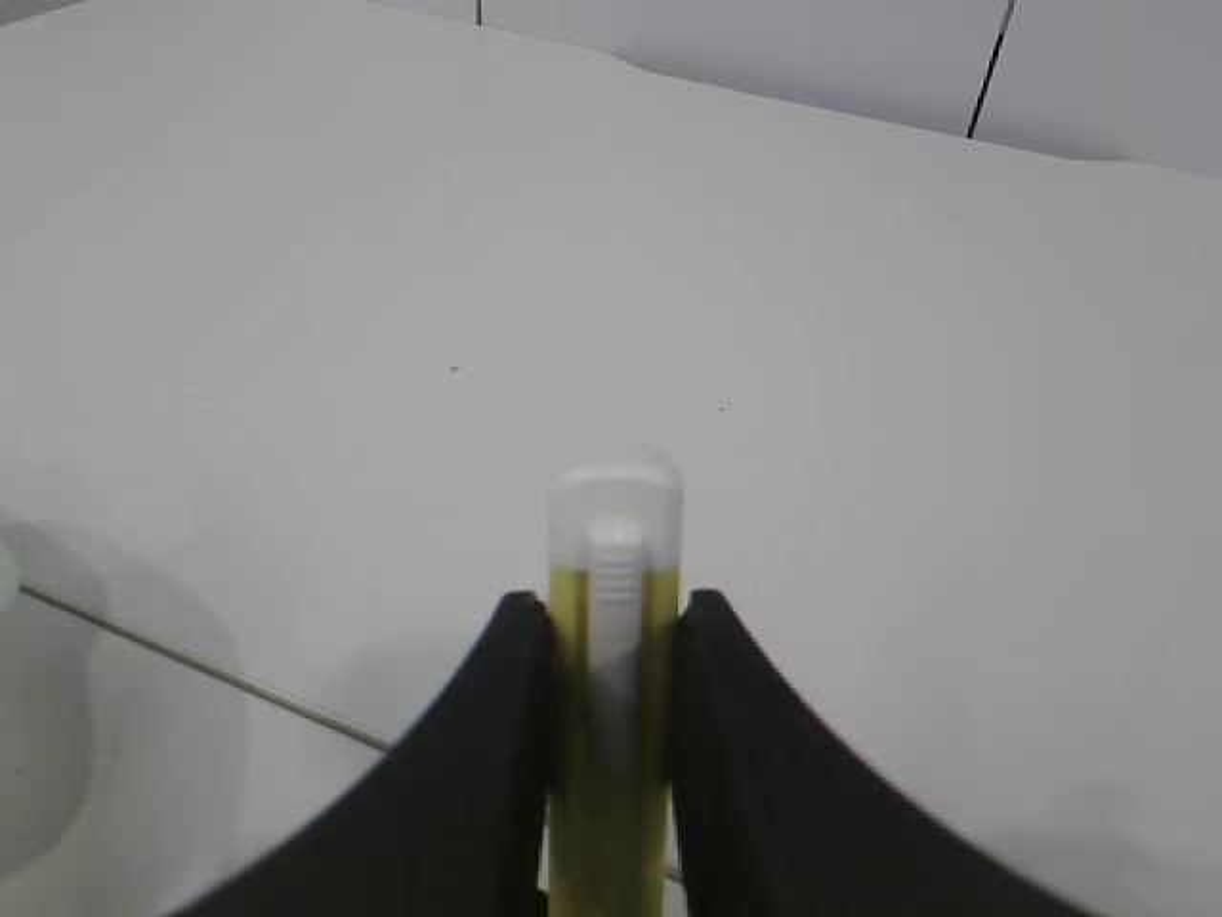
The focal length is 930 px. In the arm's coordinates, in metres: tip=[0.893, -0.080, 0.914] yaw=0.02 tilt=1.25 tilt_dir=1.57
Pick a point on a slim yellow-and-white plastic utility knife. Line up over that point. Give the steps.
Slim yellow-and-white plastic utility knife: pixel (613, 574)
Spot straight below the gripper: (605, 618)
Error right in the image ≈ 0.000 m
Error up in the image ≈ -0.003 m
Image right, in the arm's axes = (cos(yaw), sin(yaw)) = (cos(0.02), sin(0.02)) = (1.000, 0.020)
Image up, in the arm's axes = (-sin(yaw), cos(yaw)) = (-0.020, 1.000)
Move = error right × image right + error up × image up = 0.000 × (1.000, 0.020) + (-0.003) × (-0.020, 1.000) = (0.000, -0.003) m
Target = tip + move = (0.893, -0.080) + (0.000, -0.003) = (0.893, -0.083) m
Distance to move = √(0.000² + (-0.003)²) = 0.003 m
Already lined up (within 0.02 m)? 0.003 < 0.02, so yes
